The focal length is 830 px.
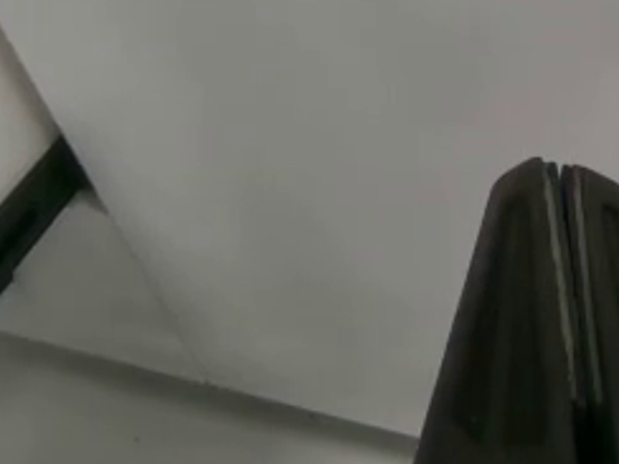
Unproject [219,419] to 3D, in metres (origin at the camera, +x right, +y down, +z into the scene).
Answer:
(-0.076, 0.168, 0.792)

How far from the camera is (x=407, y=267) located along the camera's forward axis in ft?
1.709

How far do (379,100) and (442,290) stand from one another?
0.160m

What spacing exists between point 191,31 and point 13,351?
0.554 meters

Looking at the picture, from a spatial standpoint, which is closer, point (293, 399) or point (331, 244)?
point (331, 244)

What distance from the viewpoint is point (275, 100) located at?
0.440 meters

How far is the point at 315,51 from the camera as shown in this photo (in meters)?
0.398

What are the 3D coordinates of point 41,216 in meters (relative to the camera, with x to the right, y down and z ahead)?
(-0.157, -0.010, 0.555)

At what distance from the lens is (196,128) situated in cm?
48.6

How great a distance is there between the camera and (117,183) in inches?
22.52

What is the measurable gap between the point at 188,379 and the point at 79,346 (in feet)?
0.344

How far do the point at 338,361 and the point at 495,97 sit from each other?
0.339 m

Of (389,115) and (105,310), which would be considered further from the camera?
(105,310)

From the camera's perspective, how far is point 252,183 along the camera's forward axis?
0.510m

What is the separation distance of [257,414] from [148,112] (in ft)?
1.235

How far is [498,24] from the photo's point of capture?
0.340m

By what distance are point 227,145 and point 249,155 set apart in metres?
0.014

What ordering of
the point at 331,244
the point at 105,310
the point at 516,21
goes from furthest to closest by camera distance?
the point at 105,310, the point at 331,244, the point at 516,21

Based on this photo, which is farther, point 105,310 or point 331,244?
point 105,310

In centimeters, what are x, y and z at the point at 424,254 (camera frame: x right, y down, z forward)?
(7.0, 1.3, 50.1)

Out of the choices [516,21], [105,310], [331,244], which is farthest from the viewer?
[105,310]

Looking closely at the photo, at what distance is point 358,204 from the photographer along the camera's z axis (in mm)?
485

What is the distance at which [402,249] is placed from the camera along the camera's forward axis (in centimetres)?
50.7
